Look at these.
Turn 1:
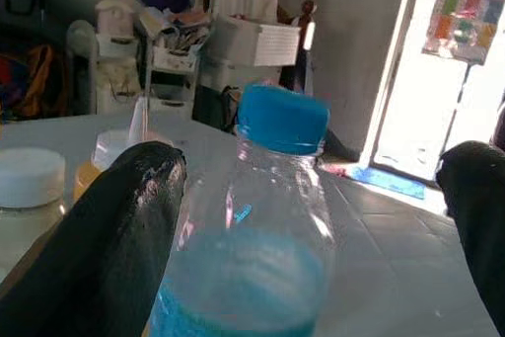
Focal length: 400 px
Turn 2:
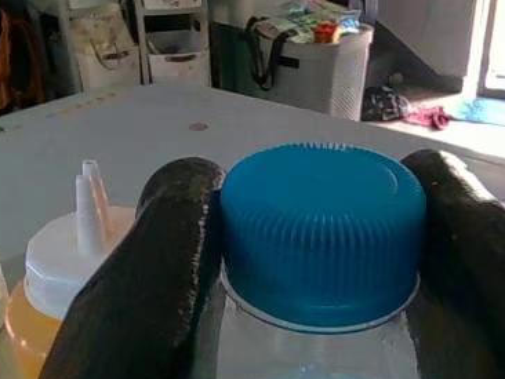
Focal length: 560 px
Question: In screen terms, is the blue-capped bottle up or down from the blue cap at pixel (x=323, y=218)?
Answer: down

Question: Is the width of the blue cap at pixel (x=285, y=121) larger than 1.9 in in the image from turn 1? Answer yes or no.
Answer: no

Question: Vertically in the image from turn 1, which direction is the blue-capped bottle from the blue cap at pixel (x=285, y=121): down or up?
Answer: down

